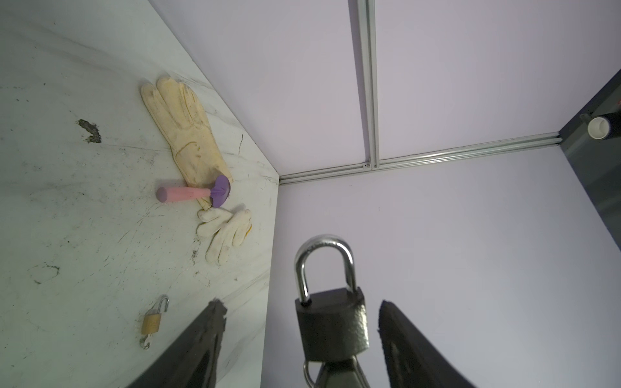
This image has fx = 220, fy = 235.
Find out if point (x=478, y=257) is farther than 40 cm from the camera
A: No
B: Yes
B
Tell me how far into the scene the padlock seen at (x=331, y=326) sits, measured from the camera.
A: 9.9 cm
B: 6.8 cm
A
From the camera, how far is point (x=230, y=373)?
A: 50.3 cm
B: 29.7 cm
A
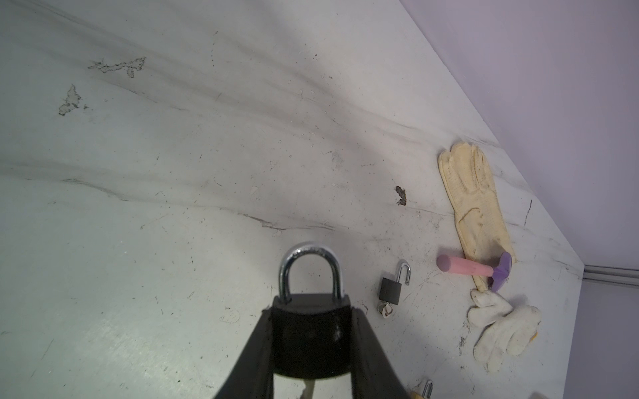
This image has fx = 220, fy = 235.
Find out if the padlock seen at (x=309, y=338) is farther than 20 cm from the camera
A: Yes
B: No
B
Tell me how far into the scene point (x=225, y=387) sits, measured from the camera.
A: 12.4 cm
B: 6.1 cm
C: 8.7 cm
B
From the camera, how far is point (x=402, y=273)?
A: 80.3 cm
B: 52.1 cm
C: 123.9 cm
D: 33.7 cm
D
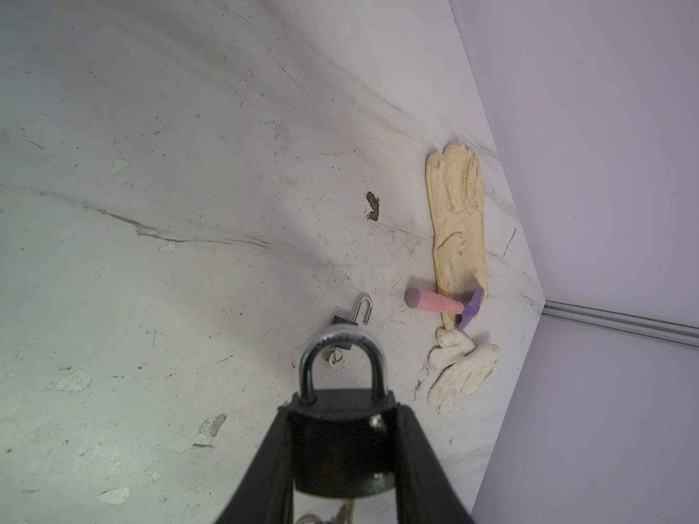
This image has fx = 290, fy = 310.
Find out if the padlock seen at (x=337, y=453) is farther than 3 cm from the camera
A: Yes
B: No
A
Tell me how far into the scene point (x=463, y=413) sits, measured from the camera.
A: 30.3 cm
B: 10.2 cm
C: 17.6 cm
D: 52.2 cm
D
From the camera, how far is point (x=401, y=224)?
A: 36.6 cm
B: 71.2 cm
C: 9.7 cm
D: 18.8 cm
A
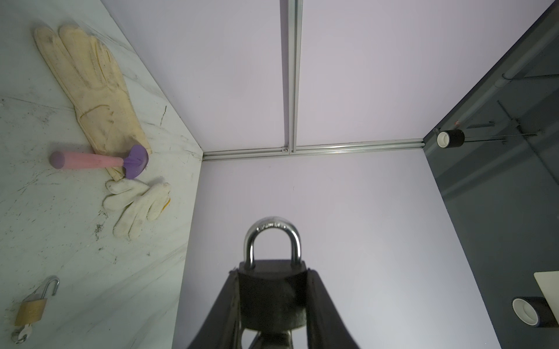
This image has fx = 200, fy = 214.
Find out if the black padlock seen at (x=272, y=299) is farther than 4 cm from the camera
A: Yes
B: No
A
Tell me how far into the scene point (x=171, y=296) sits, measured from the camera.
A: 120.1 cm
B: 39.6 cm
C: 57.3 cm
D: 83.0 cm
C
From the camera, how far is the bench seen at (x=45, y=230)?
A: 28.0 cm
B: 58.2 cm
A
